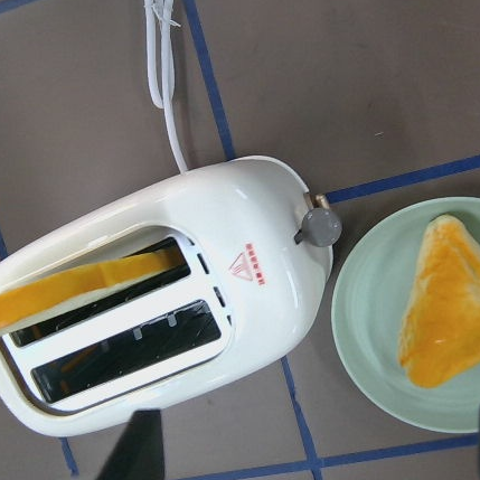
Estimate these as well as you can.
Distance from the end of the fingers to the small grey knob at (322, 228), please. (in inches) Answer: 6.4
